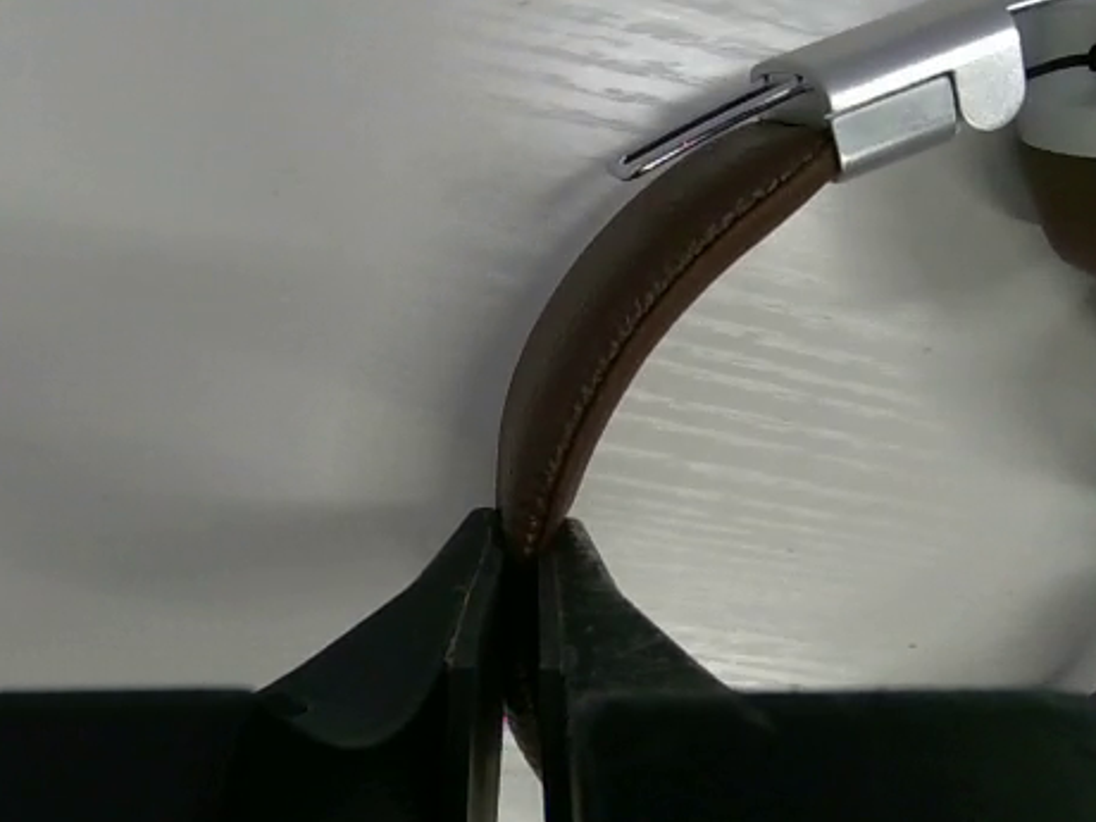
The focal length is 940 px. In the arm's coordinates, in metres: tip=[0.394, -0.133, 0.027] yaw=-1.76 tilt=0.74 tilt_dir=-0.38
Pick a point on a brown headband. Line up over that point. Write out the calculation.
Brown headband: pixel (727, 196)
Where the gripper would land: (515, 510)
Error right in the image ≈ 0.023 m
Error up in the image ≈ 0.050 m
Image right, in the arm's axes = (cos(yaw), sin(yaw)) = (cos(-1.76), sin(-1.76)) = (-0.188, -0.982)
Image up, in the arm's axes = (-sin(yaw), cos(yaw)) = (0.982, -0.188)
Move = error right × image right + error up × image up = 0.023 × (-0.188, -0.982) + 0.050 × (0.982, -0.188) = (0.045, -0.032) m
Target = tip + move = (0.394, -0.133) + (0.045, -0.032) = (0.439, -0.165) m
Length of the move = √(0.045² + (-0.032)²) = 0.055 m
Already lined up (within 0.02 m)? 0.055 ≥ 0.02, so no
